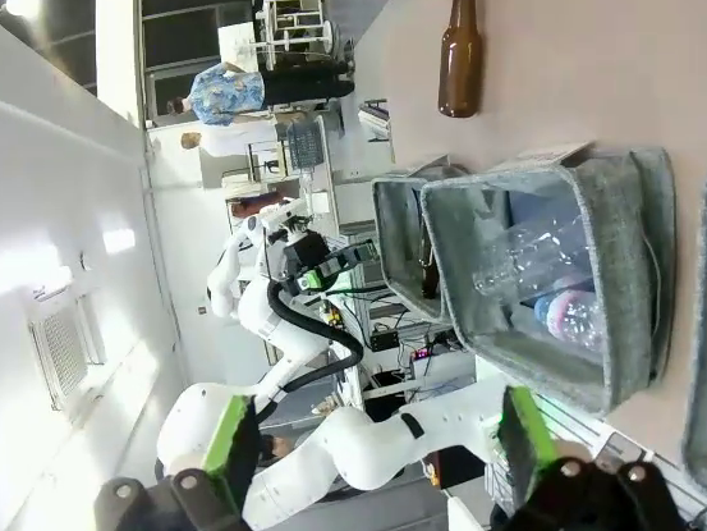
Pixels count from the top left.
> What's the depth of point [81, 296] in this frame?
I'd say 327.5cm.
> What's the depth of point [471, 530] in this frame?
I'd say 98.8cm.
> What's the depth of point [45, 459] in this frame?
I'd say 213.2cm.
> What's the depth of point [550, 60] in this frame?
I'd say 42.9cm.
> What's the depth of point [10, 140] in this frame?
I'd say 240.3cm.
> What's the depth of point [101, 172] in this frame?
I'd say 420.5cm.
